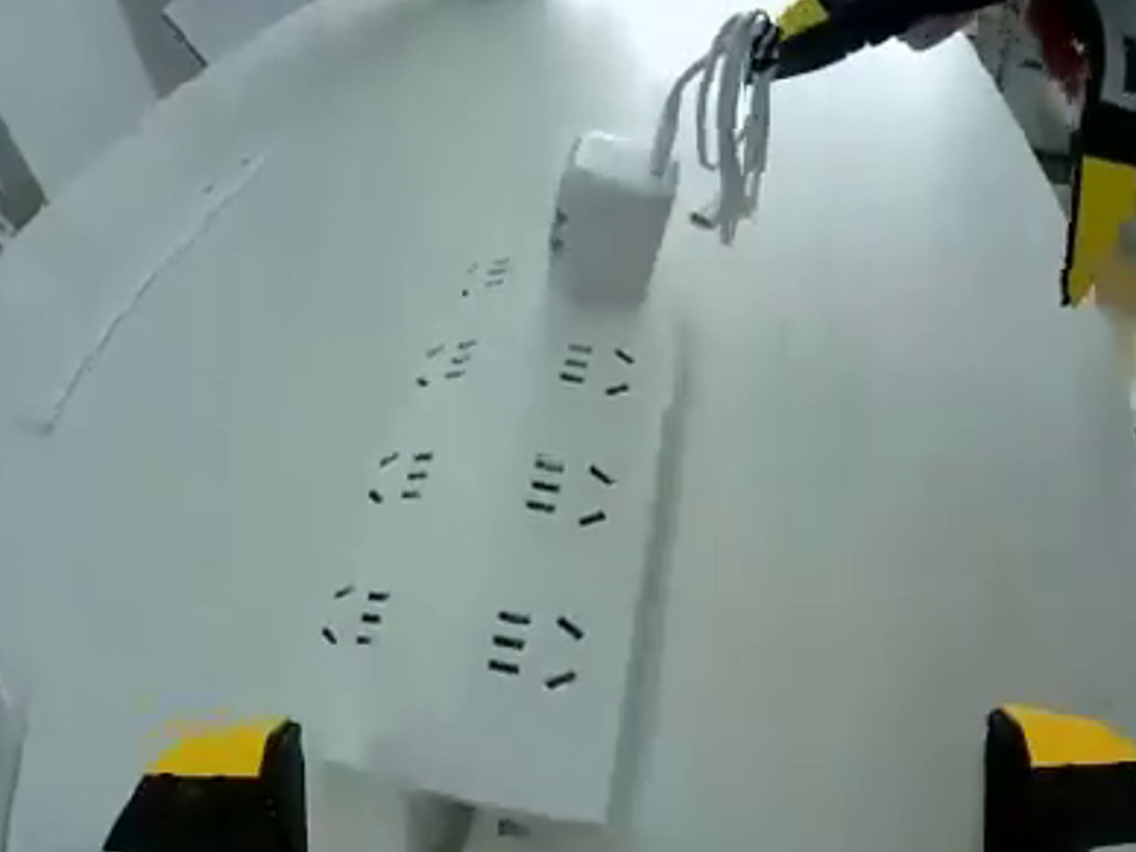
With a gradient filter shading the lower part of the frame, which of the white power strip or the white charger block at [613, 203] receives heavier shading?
The white power strip.
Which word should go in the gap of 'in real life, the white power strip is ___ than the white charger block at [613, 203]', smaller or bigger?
Bigger.
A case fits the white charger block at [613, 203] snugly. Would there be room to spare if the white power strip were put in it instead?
No.
